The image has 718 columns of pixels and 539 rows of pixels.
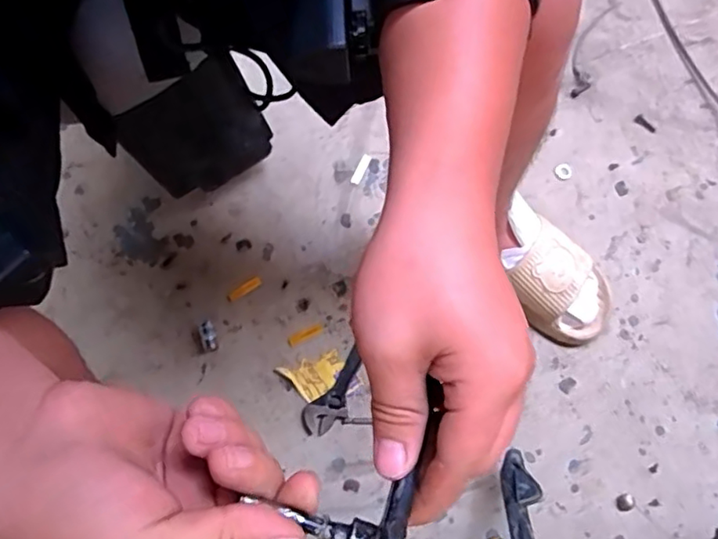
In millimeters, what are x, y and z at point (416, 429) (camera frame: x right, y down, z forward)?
(24, 68, 252)

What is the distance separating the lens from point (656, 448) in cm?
78.9

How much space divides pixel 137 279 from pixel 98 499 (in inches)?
28.07

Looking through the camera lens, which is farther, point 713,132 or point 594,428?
point 713,132

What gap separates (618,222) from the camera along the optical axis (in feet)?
2.844

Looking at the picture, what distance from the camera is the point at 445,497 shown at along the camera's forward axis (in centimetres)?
24.7

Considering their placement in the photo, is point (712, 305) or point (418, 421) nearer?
point (418, 421)

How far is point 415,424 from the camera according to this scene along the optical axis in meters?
0.252

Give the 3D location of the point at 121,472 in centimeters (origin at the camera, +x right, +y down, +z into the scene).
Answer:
(-8.6, 7.3, 21.6)

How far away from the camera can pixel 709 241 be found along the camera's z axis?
863 millimetres

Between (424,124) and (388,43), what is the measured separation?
0.176 feet

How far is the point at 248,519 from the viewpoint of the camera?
0.227m

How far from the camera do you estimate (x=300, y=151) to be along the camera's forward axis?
2.994 ft

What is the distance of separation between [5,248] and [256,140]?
0.595m

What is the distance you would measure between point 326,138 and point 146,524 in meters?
0.762

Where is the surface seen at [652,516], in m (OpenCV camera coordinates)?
(0.377, 0.317, 0.765)

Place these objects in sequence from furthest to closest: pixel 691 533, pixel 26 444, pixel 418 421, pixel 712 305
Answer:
pixel 712 305
pixel 691 533
pixel 418 421
pixel 26 444

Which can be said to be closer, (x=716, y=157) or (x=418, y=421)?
(x=418, y=421)

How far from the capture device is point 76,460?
0.704ft

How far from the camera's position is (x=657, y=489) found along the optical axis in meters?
0.774

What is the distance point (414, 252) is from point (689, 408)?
0.725 meters

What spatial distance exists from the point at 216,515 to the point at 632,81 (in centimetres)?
94.3

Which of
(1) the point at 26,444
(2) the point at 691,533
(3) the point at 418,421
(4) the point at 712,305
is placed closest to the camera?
(1) the point at 26,444
